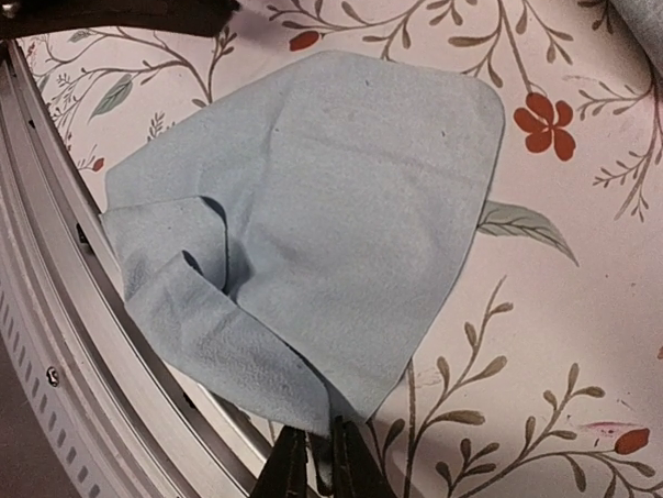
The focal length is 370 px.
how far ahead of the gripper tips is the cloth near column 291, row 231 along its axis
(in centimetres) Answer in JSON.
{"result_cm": 3.3}
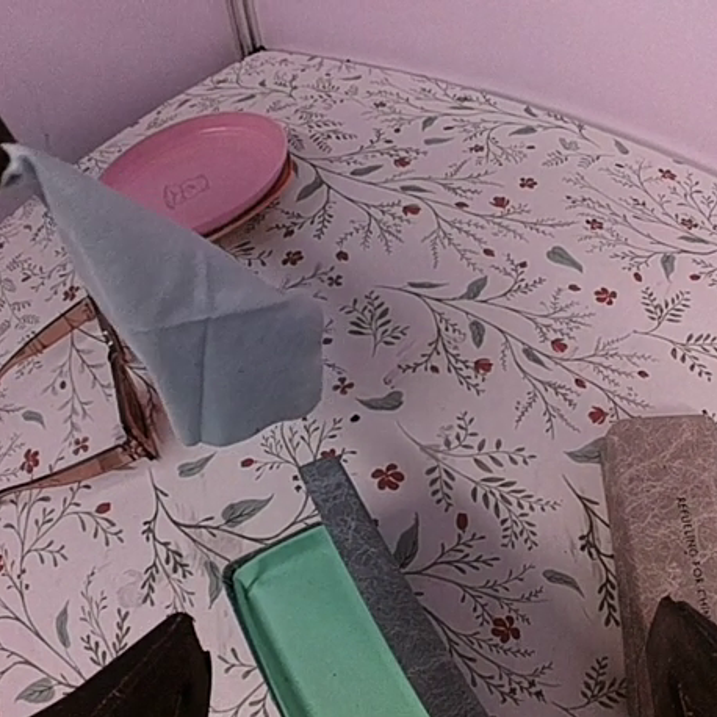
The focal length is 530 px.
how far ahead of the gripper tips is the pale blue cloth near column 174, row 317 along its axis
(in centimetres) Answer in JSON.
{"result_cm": 8.9}
